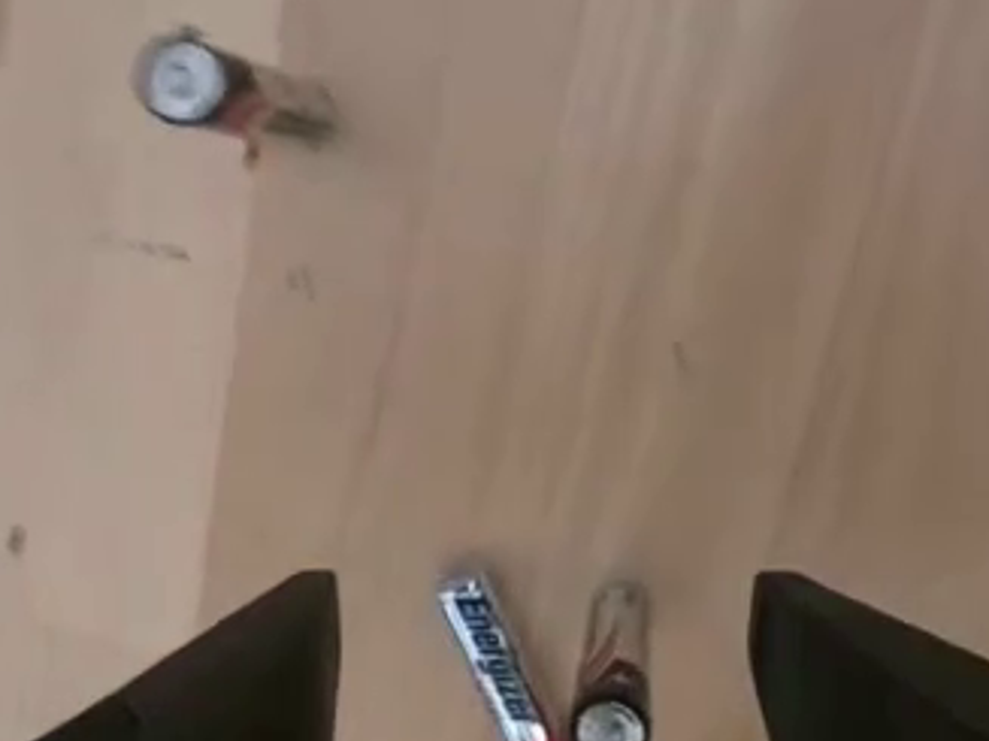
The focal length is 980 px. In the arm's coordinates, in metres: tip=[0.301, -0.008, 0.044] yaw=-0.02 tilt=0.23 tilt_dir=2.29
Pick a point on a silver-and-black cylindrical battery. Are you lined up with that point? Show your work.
Silver-and-black cylindrical battery: at (609, 694)
Going straight down, the gripper lands at: (585, 515)
Error right in the image ~ 0.005 m
Error up in the image ~ -0.013 m
Image right, in the arm's axes = (cos(yaw), sin(yaw)) = (cos(-0.02), sin(-0.02)) = (1.000, -0.020)
Image up, in the arm's axes = (-sin(yaw), cos(yaw)) = (0.020, 1.000)
Move = error right * image right + error up * image up = 0.005 * (1.000, -0.020) + (-0.013) * (0.020, 1.000) = (0.005, -0.013) m
New position = tip + move = (0.301, -0.008) + (0.005, -0.013) = (0.306, -0.021) m
Distance to move = sqrt(0.005**2 + (-0.013)**2) = 0.014 m
Lined up (within 0.02 m)? 0.014 < 0.02, so yes
